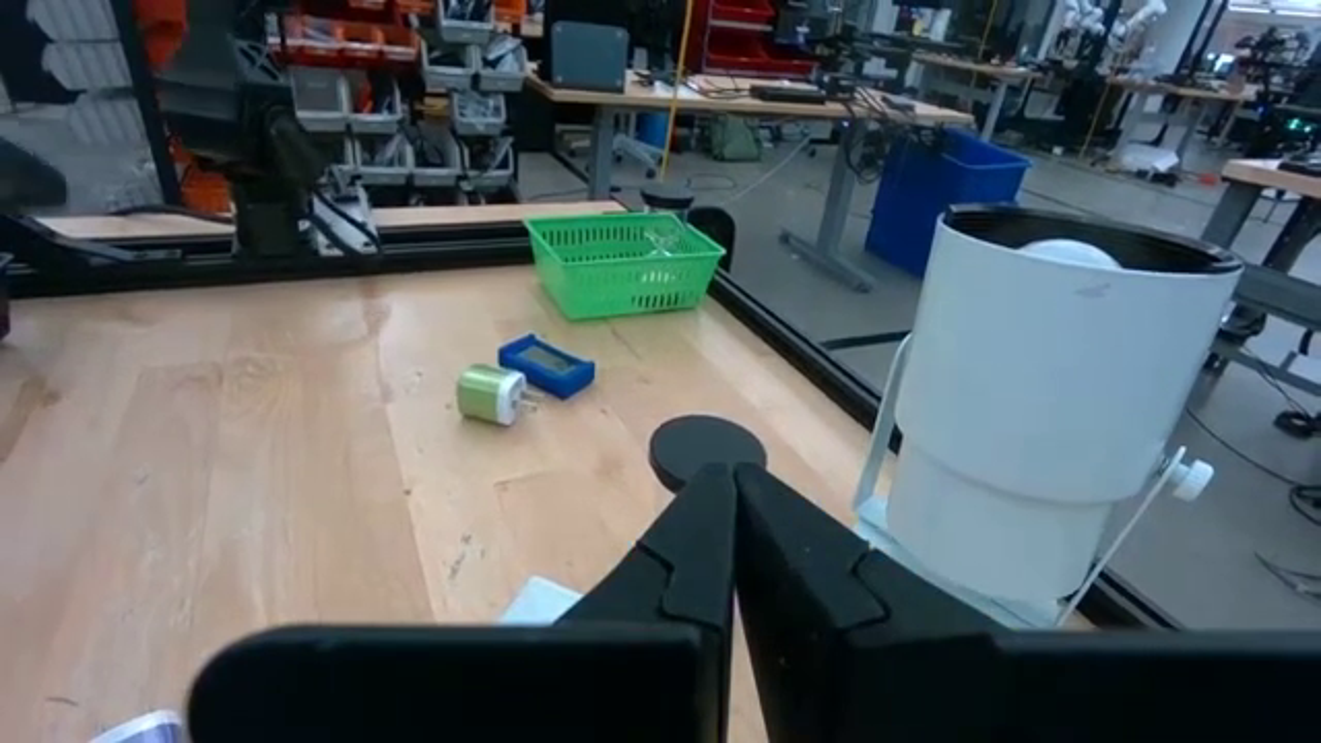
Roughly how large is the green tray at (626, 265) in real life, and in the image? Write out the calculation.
True span ~ 15.4 cm
Opposite edges: (538, 270), (717, 260)
Span in pixels = sqrt((717 - 538)**2 + (270 - 260)**2) = 179 px
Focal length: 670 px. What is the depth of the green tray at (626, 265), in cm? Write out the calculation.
Distance = focal length * true span / span in pixels = 670 * 15.4 / 179 = 57.6 cm
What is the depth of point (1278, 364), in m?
2.313
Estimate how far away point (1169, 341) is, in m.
0.228
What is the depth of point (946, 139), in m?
2.853
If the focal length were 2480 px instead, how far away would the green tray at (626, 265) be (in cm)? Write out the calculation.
Distance = focal length * true span / span in pixels = 2480 * 15.4 / 179 = 213.4 cm
